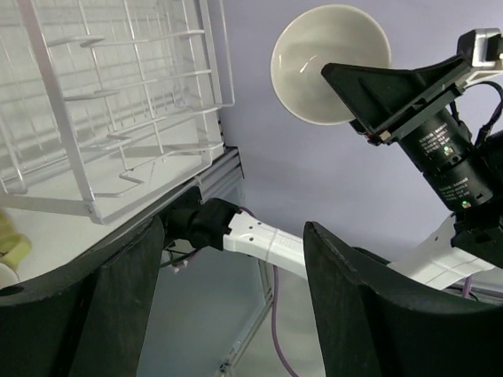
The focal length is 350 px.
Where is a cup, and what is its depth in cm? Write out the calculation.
Pixel: (334, 32)
Edge pixels: (291, 113), (362, 11)
Span in pixels = √((362 − 291)² + (113 − 11)²) = 124 px
Actual span ≈ 11.5 cm
Distance from the camera = focal length × actual span ÷ span in pixels = 350 × 11.5 ÷ 124 = 32.5 cm
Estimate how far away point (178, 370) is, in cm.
76.1
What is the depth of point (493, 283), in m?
0.727
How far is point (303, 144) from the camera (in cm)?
82.1
